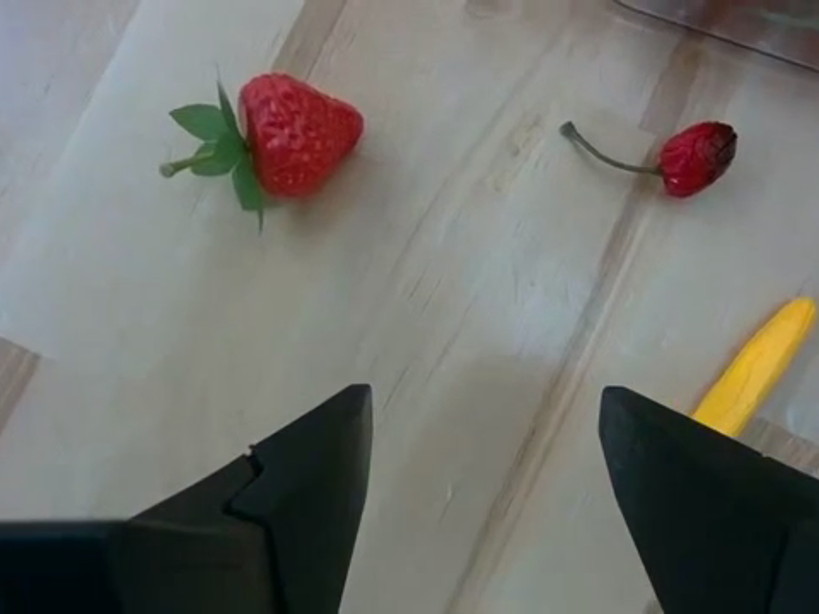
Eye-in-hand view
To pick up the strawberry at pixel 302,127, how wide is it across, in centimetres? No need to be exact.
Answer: approx. 3 centimetres
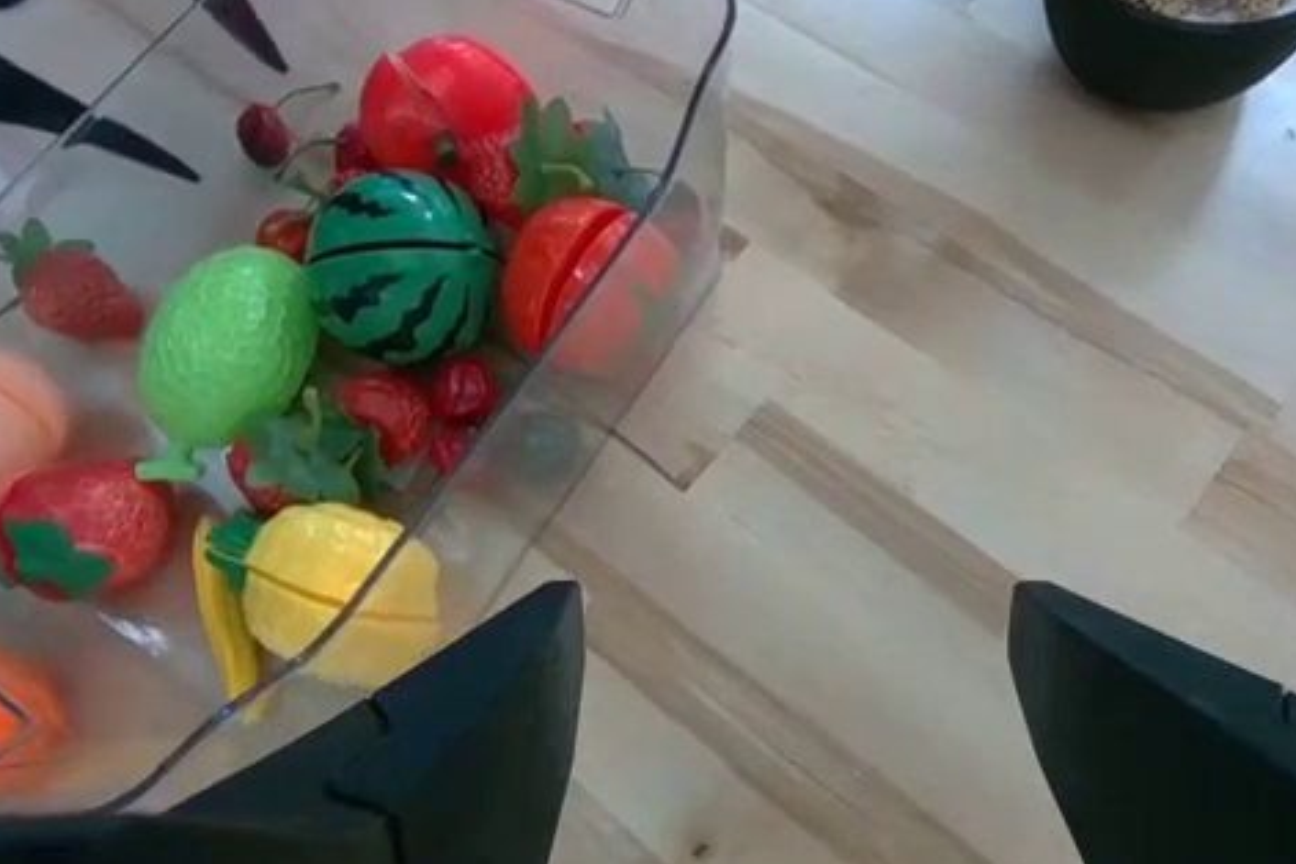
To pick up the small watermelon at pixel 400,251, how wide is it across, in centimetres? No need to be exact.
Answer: approx. 6 centimetres
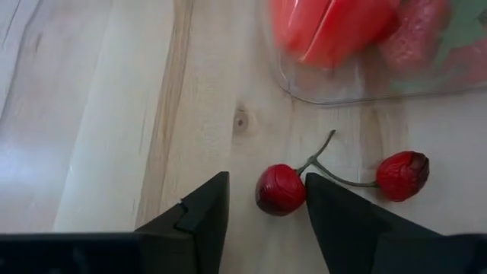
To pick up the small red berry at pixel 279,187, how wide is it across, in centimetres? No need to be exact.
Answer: approx. 2 centimetres
